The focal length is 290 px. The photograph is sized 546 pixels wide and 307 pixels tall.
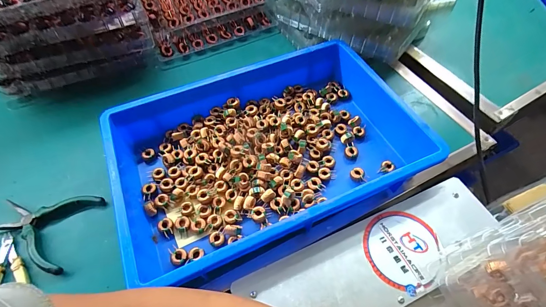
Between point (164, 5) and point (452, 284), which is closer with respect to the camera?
point (452, 284)

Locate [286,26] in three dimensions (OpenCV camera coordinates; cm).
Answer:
(3.1, -28.5, 65.1)

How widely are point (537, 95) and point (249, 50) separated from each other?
58.4 cm

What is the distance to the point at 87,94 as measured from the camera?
56.1 centimetres

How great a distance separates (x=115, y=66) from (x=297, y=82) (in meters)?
0.35

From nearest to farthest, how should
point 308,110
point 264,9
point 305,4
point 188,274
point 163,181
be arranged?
point 188,274
point 163,181
point 308,110
point 305,4
point 264,9

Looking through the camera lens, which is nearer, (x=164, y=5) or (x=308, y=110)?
(x=308, y=110)

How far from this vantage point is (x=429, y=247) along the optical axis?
1.188ft

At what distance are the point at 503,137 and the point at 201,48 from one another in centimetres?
125.7

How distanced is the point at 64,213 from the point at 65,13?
1.028 feet

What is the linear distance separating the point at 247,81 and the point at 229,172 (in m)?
0.17

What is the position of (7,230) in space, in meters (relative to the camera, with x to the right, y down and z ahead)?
(-0.378, 0.109, 0.412)

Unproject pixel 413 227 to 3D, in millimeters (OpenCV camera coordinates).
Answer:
(183, 96, 377)

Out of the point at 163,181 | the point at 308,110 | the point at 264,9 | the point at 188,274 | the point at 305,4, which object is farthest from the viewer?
the point at 264,9

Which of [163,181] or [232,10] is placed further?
[232,10]

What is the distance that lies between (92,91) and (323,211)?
500mm

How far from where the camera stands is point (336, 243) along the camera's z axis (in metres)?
0.37

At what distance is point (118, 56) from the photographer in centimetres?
54.5

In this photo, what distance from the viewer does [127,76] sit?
58.5 centimetres

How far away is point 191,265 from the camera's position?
0.32m

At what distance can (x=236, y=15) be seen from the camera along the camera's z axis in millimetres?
662

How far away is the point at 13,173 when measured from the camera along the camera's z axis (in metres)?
0.49

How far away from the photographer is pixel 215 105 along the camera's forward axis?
51.1 centimetres
